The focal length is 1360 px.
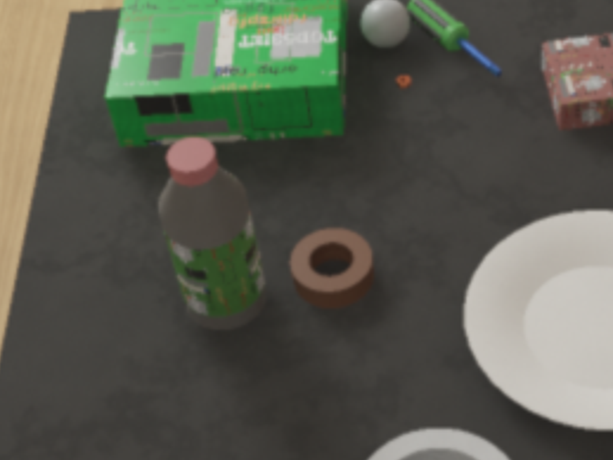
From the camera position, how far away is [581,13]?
3.706ft

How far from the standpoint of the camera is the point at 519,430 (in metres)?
0.87

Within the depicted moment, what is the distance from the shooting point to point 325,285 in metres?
0.94

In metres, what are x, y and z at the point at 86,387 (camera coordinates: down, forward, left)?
(0.108, 0.929, 0.150)

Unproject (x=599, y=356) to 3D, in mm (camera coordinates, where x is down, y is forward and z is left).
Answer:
(84, 894, -194)

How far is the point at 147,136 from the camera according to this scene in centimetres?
107.3

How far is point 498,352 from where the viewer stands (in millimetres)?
894

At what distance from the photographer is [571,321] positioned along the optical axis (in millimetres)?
916

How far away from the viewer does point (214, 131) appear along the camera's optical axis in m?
1.07

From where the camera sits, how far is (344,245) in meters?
0.96
